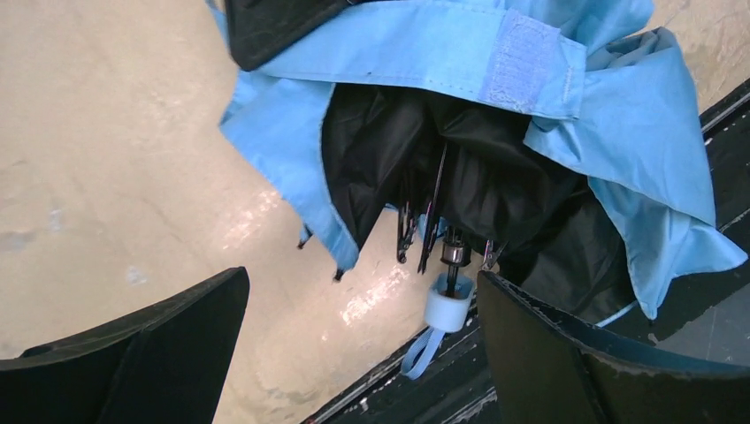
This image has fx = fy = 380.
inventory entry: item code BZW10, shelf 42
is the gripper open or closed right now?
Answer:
it's open, with a wide gap between the fingers.
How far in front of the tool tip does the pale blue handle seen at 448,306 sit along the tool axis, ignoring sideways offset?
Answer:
36 mm
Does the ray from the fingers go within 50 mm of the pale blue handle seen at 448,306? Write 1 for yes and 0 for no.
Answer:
0
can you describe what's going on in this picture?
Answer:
a partly folded umbrella with light blue fabric and a black underside is lying on a shiny beige floor, next to a dark strip on the right. its handle and wrist strap point toward the bottom of the view. two dark gripper fingers reach in from the lower left and lower right.
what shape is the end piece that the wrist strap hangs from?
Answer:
it's a short, stubby cylinder.
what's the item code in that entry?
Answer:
it's BZW10
